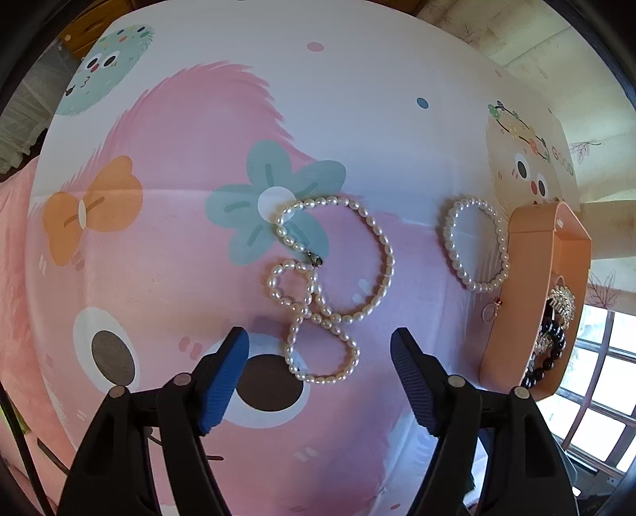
From this vantage point, how far off is the point at 223,349 in mm? No need to be exact. Leave out the unit.
94
How far do you reckon the point at 280,447 is from the point at 488,133 in mm? No need to be exact. Leave out the unit.
304
From the camera, how far is the point at 280,447 in mm? No need to be exact. Leave out the unit.
136
What's the distance from my viewpoint to the point at 424,293 in mm? No need to be exact. Leave out the unit.
146
What's the distance between the point at 308,465 and the point at 424,293 in mm? No need to be exact. Leave out the unit.
153
Give me the depth of the point at 443,77. [mm] No need to be exact. Leave out the unit.
143
distance camera the point at 338,270
[mm] No need to be exact. Leave out the unit.
135
